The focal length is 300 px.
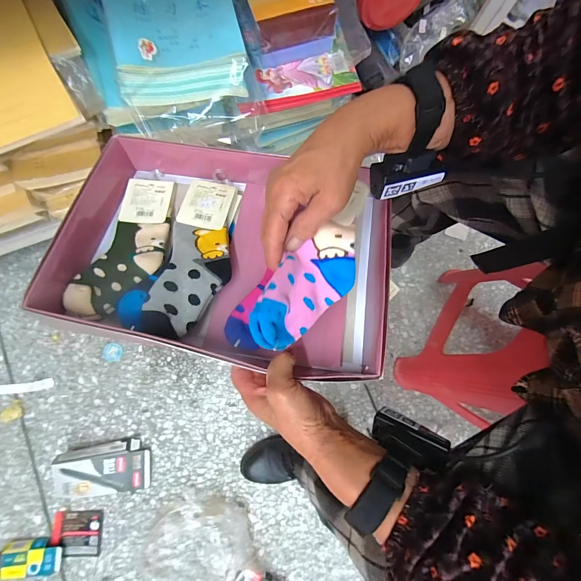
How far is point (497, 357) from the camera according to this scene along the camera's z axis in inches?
19.31

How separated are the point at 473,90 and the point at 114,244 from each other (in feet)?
1.331

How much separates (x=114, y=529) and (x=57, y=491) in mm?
150

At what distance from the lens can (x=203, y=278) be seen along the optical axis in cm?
34.8

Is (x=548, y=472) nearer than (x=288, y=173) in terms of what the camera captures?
No

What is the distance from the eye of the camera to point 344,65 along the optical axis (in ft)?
1.694

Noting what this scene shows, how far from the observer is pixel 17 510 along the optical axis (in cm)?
67.3

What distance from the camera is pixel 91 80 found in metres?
0.407

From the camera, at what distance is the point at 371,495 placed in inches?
9.80

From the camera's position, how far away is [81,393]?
28.43 inches

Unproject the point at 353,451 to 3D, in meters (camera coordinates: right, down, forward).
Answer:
(0.056, 0.143, 0.268)

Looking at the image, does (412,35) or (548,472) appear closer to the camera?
(548,472)

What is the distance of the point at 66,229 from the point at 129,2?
328 mm

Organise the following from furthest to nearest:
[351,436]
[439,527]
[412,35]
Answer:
[412,35] → [351,436] → [439,527]

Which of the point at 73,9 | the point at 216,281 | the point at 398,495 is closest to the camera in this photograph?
the point at 398,495

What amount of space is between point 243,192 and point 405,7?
0.501m

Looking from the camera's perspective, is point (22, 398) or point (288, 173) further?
point (22, 398)

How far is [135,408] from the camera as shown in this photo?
2.369 feet

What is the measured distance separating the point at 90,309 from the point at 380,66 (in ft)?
2.277

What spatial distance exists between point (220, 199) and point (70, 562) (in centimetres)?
85.4

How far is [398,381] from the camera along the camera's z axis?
29.95 inches

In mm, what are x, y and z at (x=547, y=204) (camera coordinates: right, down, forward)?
(280, -93, 330)

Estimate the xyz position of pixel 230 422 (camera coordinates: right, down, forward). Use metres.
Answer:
(-0.144, 0.318, 0.728)
